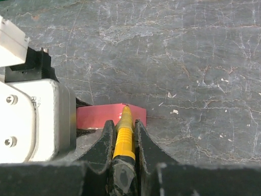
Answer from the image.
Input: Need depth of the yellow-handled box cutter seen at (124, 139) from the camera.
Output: 10.5 centimetres.
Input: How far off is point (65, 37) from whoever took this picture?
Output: 37.2 centimetres.
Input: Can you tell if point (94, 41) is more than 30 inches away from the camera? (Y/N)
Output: N.
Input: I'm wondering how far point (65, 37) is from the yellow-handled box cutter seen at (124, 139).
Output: 32.2 centimetres.
